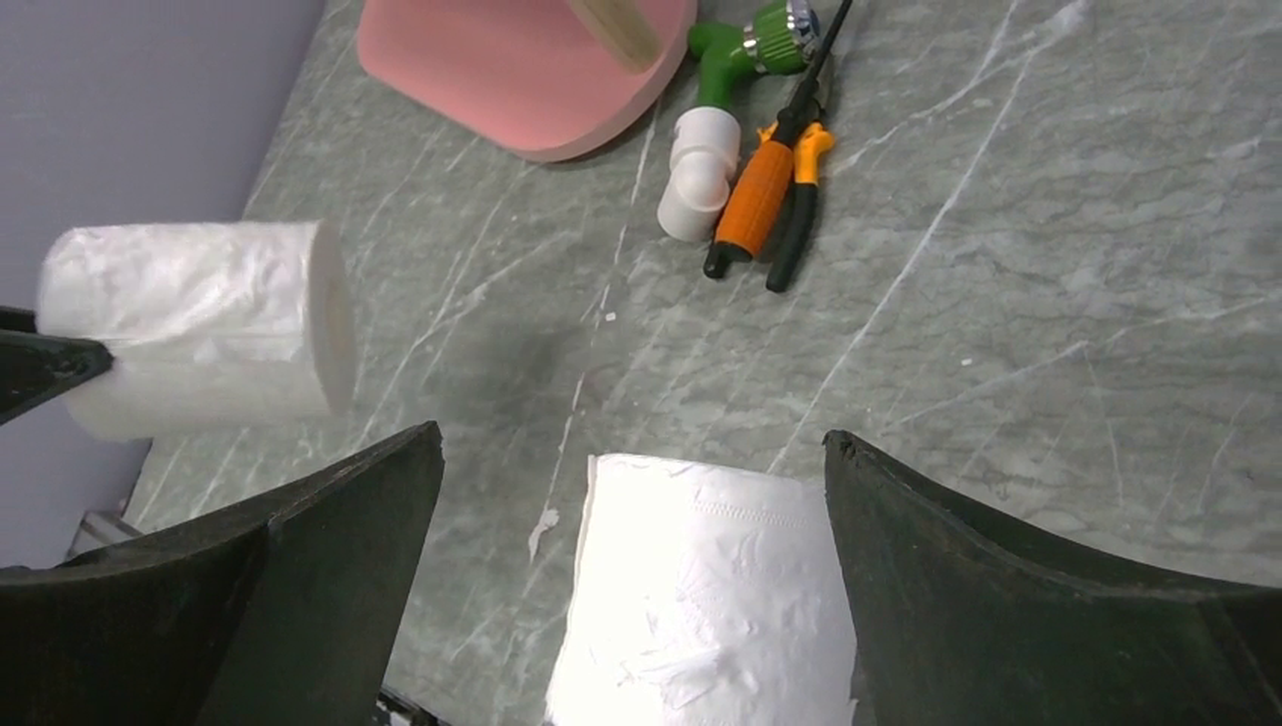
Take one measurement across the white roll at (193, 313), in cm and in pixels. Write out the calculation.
Real size ~ 9.3 cm
Opposite edges: (187, 225), (203, 428)
Size in the image = sqrt((203 - 187)**2 + (428 - 225)**2) = 204 px
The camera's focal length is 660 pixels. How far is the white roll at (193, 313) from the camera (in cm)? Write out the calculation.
Depth = focal length * real size / size in the image = 660 * 9.3 / 204 = 30.1 cm
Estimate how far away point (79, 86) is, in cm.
61.9
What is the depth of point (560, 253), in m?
0.444
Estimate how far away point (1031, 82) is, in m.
0.320
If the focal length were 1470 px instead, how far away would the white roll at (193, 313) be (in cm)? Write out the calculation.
Depth = focal length * real size / size in the image = 1470 * 9.3 / 204 = 67.0 cm
